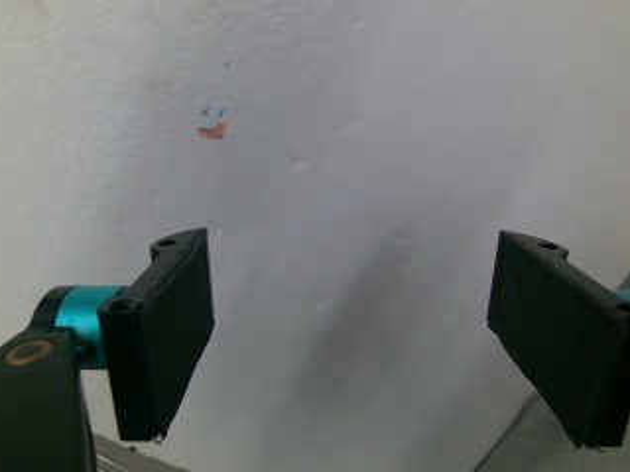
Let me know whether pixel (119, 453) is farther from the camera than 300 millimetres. no
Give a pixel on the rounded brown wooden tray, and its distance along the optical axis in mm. The camera can't see the rounded brown wooden tray from here.
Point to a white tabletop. (384, 118)
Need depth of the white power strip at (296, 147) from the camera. I don't see any white power strip in this image.
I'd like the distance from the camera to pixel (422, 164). approx. 131 millimetres
